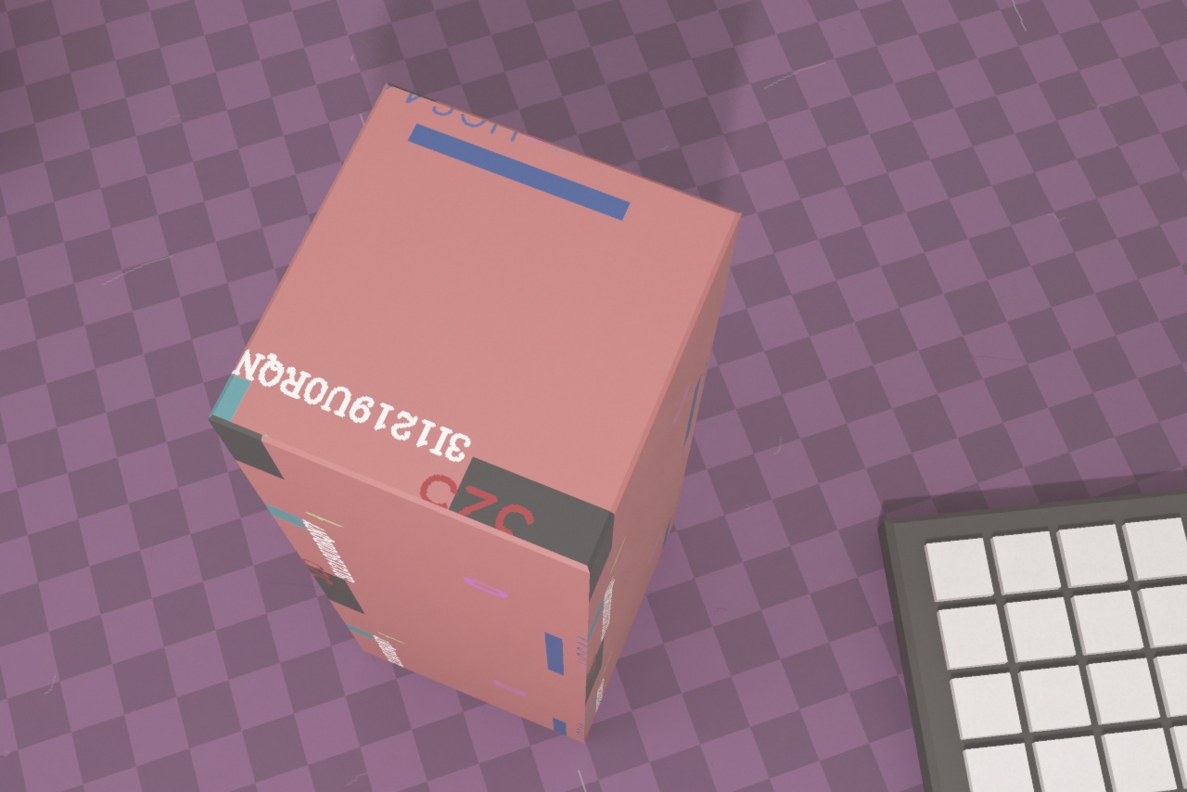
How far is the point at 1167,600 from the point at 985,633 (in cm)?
5.2

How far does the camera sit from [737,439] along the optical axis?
0.456 meters

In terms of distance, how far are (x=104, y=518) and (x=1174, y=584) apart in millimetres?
306

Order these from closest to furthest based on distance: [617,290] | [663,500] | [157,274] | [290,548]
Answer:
[617,290] → [663,500] → [290,548] → [157,274]

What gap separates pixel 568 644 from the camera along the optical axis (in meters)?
0.301

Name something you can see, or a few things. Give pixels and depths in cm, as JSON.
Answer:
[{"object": "box", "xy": [483, 400], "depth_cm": 25.0}]

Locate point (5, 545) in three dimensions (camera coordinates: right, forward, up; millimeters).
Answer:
(-170, 442, -43)

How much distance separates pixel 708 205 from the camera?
0.862 ft

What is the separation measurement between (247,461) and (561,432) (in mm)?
58

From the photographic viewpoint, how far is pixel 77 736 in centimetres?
42.3

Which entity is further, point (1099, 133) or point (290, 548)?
point (1099, 133)

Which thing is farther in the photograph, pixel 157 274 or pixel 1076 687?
pixel 157 274

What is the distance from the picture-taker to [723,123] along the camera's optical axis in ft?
1.620

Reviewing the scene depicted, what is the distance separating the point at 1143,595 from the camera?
423mm

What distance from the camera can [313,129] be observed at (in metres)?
0.491

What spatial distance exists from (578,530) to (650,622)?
0.200 metres

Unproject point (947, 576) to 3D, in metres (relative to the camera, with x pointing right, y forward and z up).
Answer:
(0.098, 0.425, -0.050)

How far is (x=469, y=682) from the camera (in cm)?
40.4
